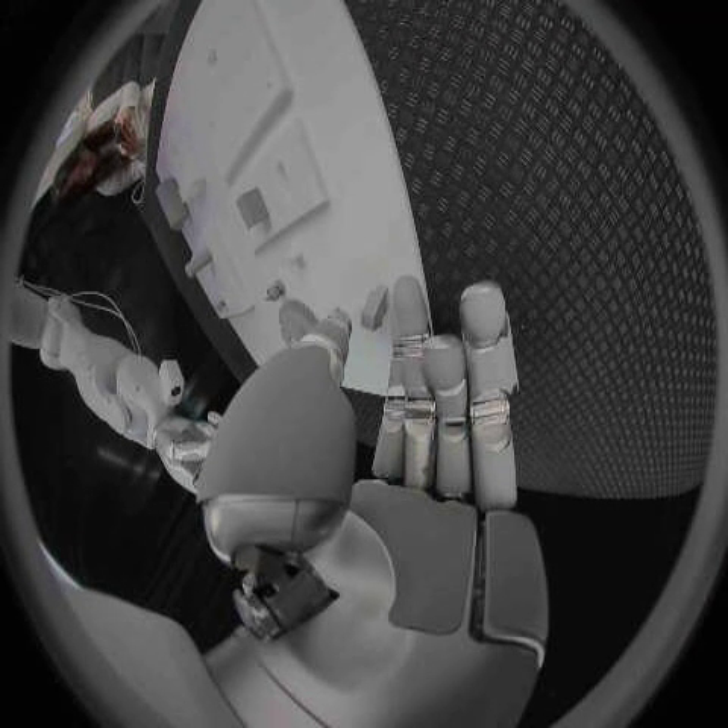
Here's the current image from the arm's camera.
camera-nearest of the surface at column 534, row 348 and the surface at column 220, row 260 = surface at column 534, row 348
farther target (the board located at column 358, row 169, the surface at column 340, row 255) = surface at column 340, row 255
depth at the surface at column 486, row 260 (mm) = 101
camera depth of the surface at column 536, row 314 (mm) = 100
the surface at column 502, row 273 depth (mm) = 100
